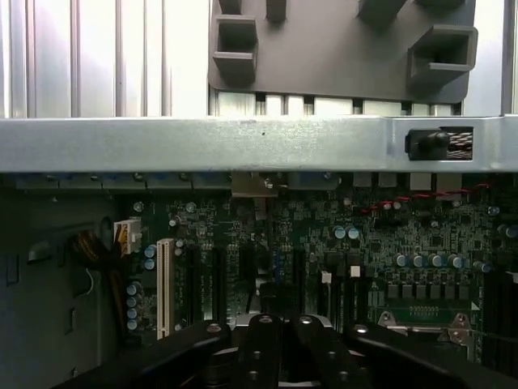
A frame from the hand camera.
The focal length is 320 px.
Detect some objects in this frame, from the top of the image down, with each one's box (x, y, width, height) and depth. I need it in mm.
- silver metal bar: [33, 0, 38, 118], 268 mm
- silver metal bar: [74, 0, 43, 118], 267 mm
- silver metal bar: [118, 0, 28, 117], 266 mm
- gray plastic bracket: [212, 15, 45, 69], 219 mm
- gray plastic bracket: [407, 25, 71, 70], 235 mm
- silver metal bar: [0, 115, 518, 58], 93 mm
- green motherboard: [125, 174, 393, 188], 237 mm
- black cable bundle: [67, 230, 62, 114], 183 mm

